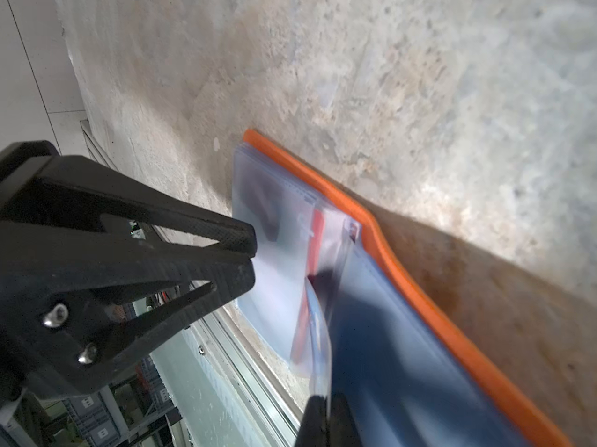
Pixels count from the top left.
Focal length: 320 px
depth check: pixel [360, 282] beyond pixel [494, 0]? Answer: yes
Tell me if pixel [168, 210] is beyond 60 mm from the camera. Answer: yes
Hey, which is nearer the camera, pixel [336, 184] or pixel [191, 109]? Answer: pixel [336, 184]
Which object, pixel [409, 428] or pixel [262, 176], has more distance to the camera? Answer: pixel [262, 176]
